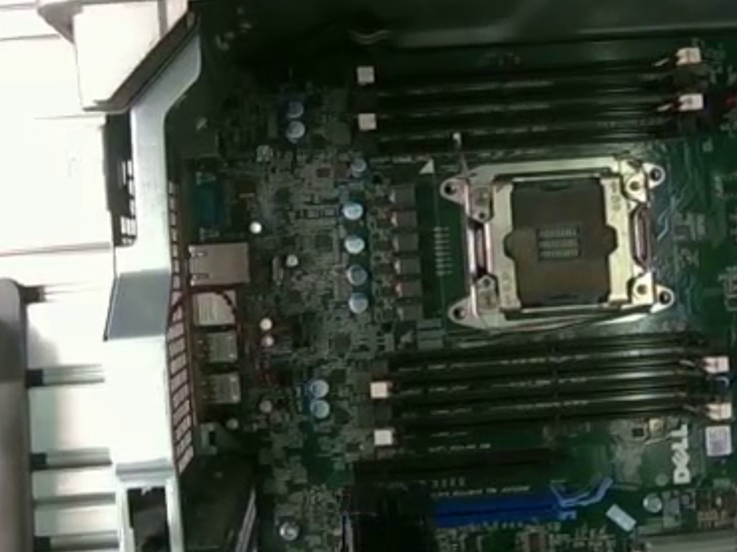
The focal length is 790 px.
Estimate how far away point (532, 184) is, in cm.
35.3
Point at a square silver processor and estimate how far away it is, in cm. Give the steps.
Position in the image: (560, 226)
Edge pixels: (466, 249), (647, 237)
Size in pixels = sqrt((647 - 466)^2 + (249 - 237)^2) = 181 px
Actual size ≈ 8.2 cm
Depth = focal length * actual size / size in pixels = 790 * 8.2 / 181 = 35.8 cm
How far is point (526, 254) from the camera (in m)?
0.35
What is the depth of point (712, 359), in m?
0.34
